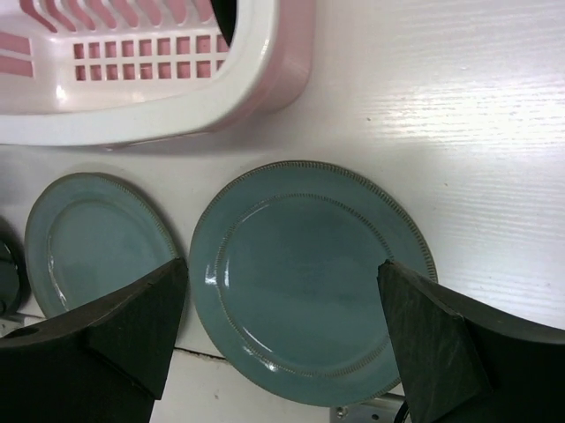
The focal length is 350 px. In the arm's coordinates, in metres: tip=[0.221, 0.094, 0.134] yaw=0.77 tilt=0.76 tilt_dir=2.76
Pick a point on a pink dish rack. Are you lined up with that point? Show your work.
Pink dish rack: at (99, 72)
Where the gripper would land if lowered straight down: (345, 214)
Offset right in the image ≈ -0.240 m
Offset up in the image ≈ 0.125 m
Image right, in the arm's axes = (cos(yaw), sin(yaw)) = (cos(0.77), sin(0.77)) = (0.718, 0.696)
Image up, in the arm's axes = (-sin(yaw), cos(yaw)) = (-0.696, 0.718)
Move = offset right × image right + offset up × image up = -0.240 × (0.718, 0.696) + 0.125 × (-0.696, 0.718) = (-0.259, -0.077) m
Goal = tip + move = (0.221, 0.094) + (-0.259, -0.077) = (-0.038, 0.017) m
Distance to move = √((-0.259)² + (-0.077)²) = 0.270 m
Lined up (within 0.02 m)? 0.270 ≥ 0.02, so no
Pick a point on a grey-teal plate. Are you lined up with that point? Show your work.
Grey-teal plate: at (293, 240)
Where the gripper would land if lowered straight down: (345, 214)
Offset right in the image ≈ -0.044 m
Offset up in the image ≈ -0.025 m
Image right, in the arm's axes = (cos(yaw), sin(yaw)) = (cos(0.77), sin(0.77)) = (0.718, 0.696)
Image up, in the arm's axes = (-sin(yaw), cos(yaw)) = (-0.696, 0.718)
Move = offset right × image right + offset up × image up = -0.044 × (0.718, 0.696) + (-0.025) × (-0.696, 0.718) = (-0.014, -0.049) m
Goal = tip + move = (0.221, 0.094) + (-0.014, -0.049) = (0.207, 0.045) m
Distance to move = √((-0.014)² + (-0.049)²) = 0.051 m
Lined up (within 0.02 m)? 0.051 ≥ 0.02, so no
